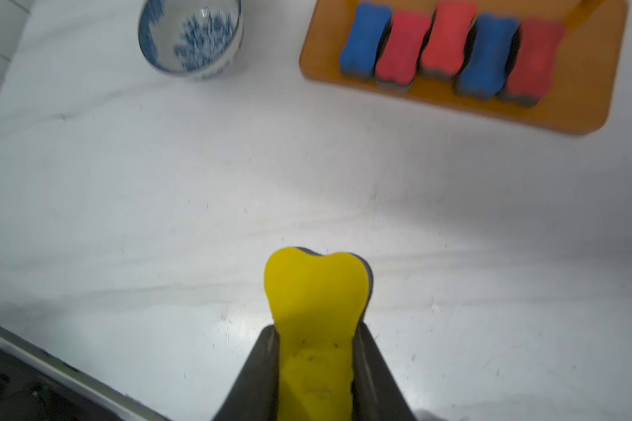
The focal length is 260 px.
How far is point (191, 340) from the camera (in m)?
0.285
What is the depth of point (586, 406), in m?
0.216
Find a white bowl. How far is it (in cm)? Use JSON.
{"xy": [191, 23], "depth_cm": 31.8}
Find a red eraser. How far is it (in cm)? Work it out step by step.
Pixel: (441, 60)
Edges: (438, 75), (457, 1)
Span in pixels = sqrt((457 - 438)**2 + (75 - 1)**2) = 76 px
Physical span ~ 7.8 cm
Distance from the camera = focal length * physical span / span in pixels = 260 * 7.8 / 76 = 26.7 cm
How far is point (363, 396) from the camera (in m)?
0.066
